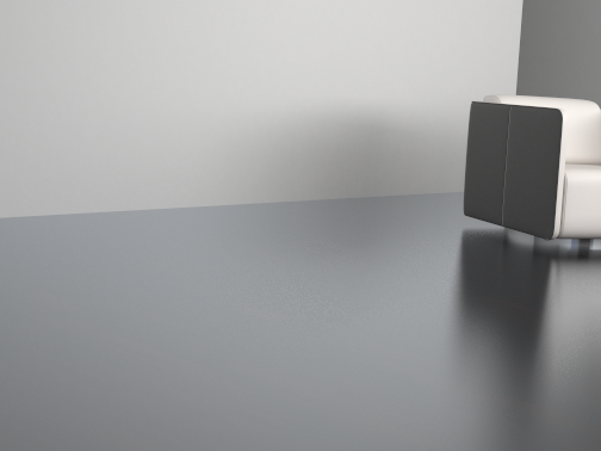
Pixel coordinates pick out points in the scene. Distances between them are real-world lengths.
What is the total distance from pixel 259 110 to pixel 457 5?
1.90 metres

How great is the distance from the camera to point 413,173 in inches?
273

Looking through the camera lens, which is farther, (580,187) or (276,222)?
(276,222)

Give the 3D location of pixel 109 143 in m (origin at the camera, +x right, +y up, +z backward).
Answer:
(-0.95, 0.41, -5.26)

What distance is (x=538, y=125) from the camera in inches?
192

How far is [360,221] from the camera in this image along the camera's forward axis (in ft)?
18.0

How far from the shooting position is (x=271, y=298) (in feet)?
11.4

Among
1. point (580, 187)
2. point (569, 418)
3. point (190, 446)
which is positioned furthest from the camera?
point (580, 187)

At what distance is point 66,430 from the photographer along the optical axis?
2.14 metres

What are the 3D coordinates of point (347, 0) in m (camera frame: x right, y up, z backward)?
(0.29, 1.36, -6.29)

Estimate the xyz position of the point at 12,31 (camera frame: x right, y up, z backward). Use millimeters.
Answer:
(-1308, 885, -4818)

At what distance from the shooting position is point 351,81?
21.0 ft

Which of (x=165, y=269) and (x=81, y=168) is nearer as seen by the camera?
(x=165, y=269)

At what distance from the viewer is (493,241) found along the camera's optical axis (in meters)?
5.02

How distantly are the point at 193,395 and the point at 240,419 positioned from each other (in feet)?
0.62

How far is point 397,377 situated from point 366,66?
13.5 ft

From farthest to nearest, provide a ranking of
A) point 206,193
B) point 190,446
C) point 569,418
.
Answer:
point 206,193 → point 569,418 → point 190,446

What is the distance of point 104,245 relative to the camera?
4329 mm

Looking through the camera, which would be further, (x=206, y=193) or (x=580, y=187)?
(x=206, y=193)

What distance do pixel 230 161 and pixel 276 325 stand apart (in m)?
2.81

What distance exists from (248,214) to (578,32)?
4.50m

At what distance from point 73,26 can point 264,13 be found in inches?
48.0

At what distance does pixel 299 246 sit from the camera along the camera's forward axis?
457 cm
